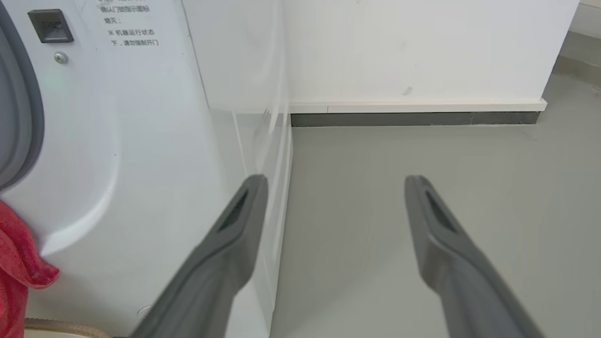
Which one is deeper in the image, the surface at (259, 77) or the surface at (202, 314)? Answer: I think the surface at (259, 77).
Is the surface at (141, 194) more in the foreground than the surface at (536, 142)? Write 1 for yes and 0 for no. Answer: 1
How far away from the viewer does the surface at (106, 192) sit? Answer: 32.7 centimeters, roughly.
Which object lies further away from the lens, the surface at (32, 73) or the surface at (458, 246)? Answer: The surface at (32, 73), it's more distant.
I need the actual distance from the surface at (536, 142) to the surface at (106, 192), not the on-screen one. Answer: Estimated: 95.8 centimeters.
